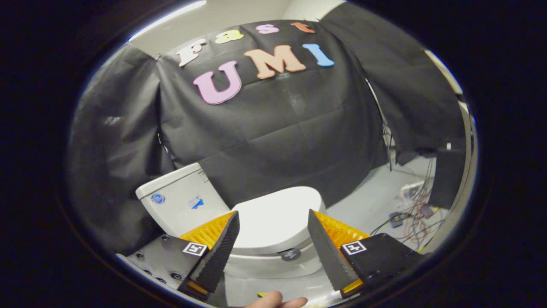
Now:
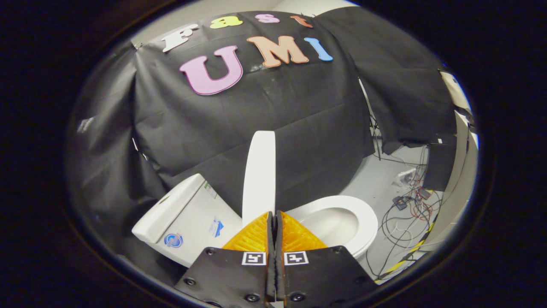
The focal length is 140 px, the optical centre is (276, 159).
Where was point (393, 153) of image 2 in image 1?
[407, 164]
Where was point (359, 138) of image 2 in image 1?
[363, 145]
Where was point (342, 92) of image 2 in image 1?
[342, 97]
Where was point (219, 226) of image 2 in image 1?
[198, 202]
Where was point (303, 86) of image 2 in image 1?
[298, 93]
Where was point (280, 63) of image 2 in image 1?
[275, 73]
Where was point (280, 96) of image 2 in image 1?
[274, 103]
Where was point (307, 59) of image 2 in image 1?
[303, 66]
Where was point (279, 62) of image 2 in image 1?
[273, 73]
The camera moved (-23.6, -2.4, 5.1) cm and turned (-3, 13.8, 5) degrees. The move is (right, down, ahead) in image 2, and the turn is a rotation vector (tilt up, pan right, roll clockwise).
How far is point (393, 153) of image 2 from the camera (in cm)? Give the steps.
In image 1: (407, 164)
Lens distortion: too large to triangulate
Depth by eye: about 105.8 cm
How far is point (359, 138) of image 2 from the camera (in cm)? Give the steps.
In image 1: (363, 145)
Lens distortion: too large to triangulate
Depth by eye: about 90.0 cm
